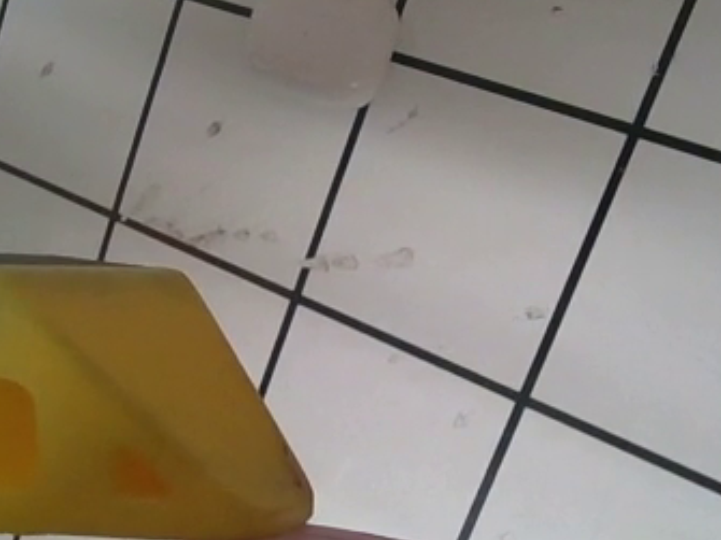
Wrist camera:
what is distance between the spot at pixel column 418, row 347 and the spot at pixel column 696, row 358
(A) 21 cm
(B) 10 cm
(C) 93 cm
(D) 44 cm
Answer: B
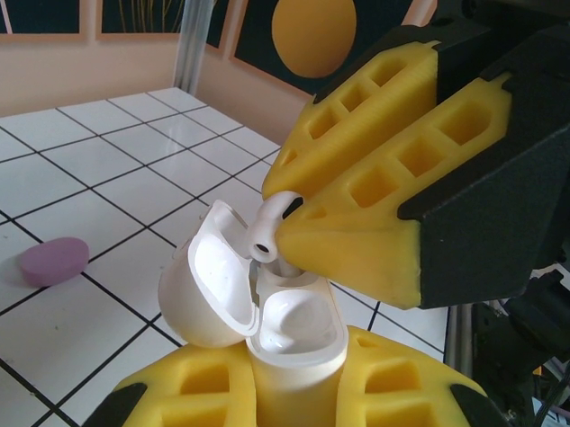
what is distance between the spot at pixel column 415, row 180 and the spot at pixel column 85, row 414
(A) 13 cm
(B) 48 cm
(C) 31 cm
(D) 20 cm
Answer: C
